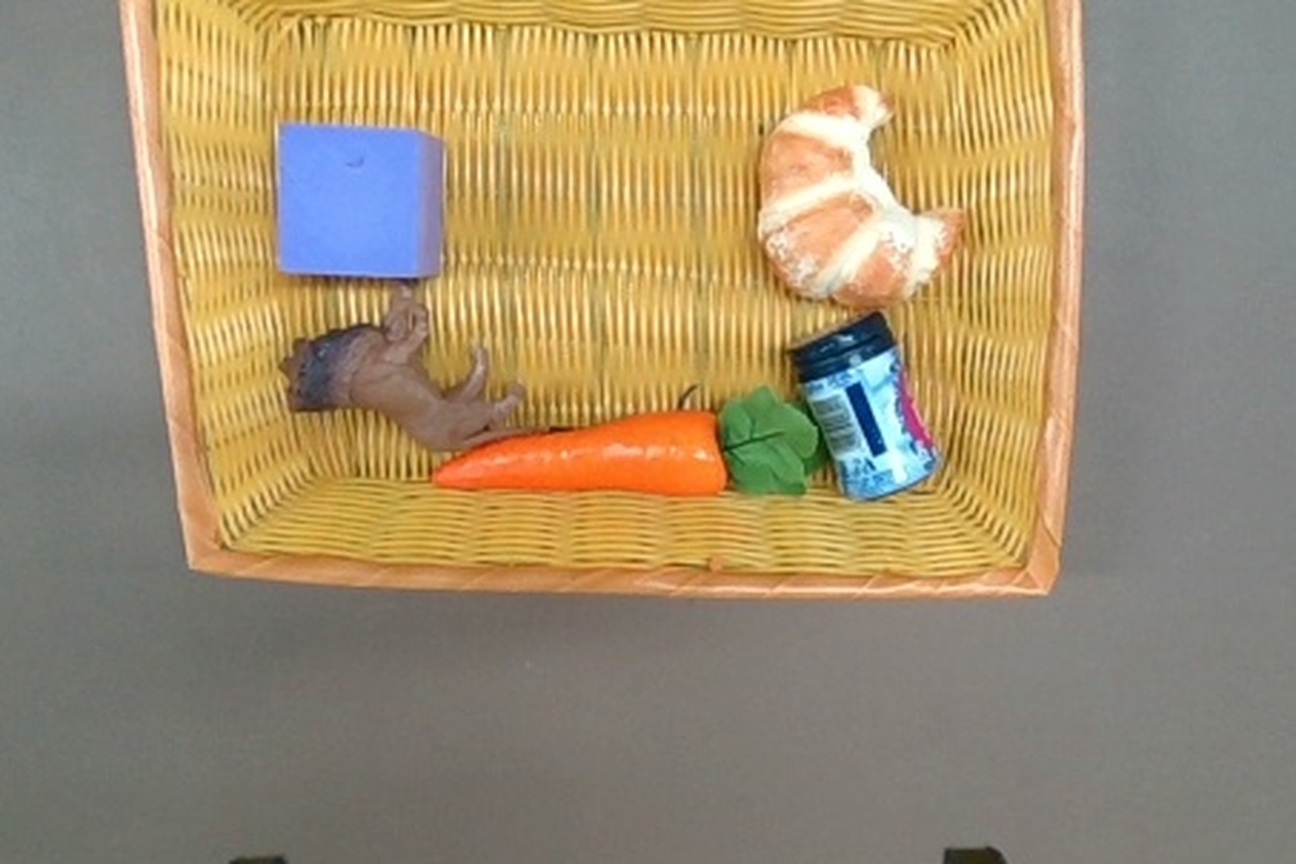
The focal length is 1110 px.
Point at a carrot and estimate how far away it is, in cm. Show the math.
Pixel: (648, 453)
Endpoints: (464, 453), (722, 453)
Size in the image = 722 - 464 = 258 px
Actual size ≈ 12.4 cm
Distance = focal length · actual size / size in the image = 1110 · 12.4 / 258 = 53.3 cm
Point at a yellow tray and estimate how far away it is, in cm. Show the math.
Pixel: (605, 58)
Endpoints: (146, 243), (1078, 255)
Size in the image = √((1078 - 146)² + (255 - 243)²) = 932 px
Actual size ≈ 39.4 cm
Distance = focal length · actual size / size in the image = 1110 · 39.4 / 932 = 46.9 cm
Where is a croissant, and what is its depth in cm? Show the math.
Pixel: (839, 238)
Endpoints: (785, 119), (906, 296)
Size in the image = √((906 - 785)² + (296 - 119)²) = 214 px
Actual size ≈ 9.5 cm
Distance = focal length · actual size / size in the image = 1110 · 9.5 / 214 = 49.3 cm
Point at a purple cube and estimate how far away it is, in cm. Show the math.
Pixel: (356, 187)
Endpoints: (278, 201), (442, 201)
Size in the image = 442 - 278 = 164 px
Actual size ≈ 6.7 cm
Distance = focal length · actual size / size in the image = 1110 · 6.7 / 164 = 45.3 cm
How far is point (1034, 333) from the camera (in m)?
0.491
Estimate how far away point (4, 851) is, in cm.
59.1
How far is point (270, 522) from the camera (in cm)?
51.2
